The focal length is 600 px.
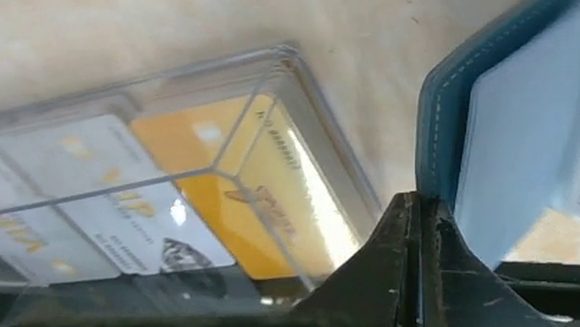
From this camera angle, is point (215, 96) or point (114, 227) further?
point (114, 227)

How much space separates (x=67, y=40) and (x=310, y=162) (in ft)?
0.330

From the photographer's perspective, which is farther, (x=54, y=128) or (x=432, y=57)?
(x=54, y=128)

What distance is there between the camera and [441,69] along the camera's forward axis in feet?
0.385

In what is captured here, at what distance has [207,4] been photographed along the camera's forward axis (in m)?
0.203

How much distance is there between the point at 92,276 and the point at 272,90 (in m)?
0.170

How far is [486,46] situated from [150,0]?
0.417 ft

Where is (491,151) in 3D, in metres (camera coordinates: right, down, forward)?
(0.048, -0.003, 0.138)

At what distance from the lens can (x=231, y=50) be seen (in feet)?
0.700

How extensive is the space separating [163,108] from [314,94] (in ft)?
0.164

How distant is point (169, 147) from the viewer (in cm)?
21.7

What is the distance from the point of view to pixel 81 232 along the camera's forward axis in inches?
11.37

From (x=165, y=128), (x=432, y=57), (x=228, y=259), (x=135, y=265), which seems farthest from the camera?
(x=135, y=265)

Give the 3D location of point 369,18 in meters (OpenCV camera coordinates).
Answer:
(0.025, -0.046, 0.188)

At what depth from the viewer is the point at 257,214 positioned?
0.229 metres

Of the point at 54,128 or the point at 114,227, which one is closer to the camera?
the point at 54,128

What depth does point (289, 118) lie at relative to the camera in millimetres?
191

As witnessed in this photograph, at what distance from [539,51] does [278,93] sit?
0.083 meters

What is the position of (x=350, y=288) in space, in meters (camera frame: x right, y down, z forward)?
(0.009, 0.018, 0.089)

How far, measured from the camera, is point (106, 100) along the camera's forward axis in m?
0.240

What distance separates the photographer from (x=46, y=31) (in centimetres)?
23.3

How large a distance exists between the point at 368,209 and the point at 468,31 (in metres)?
0.088

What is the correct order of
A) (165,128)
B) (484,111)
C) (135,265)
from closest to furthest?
(484,111) → (165,128) → (135,265)
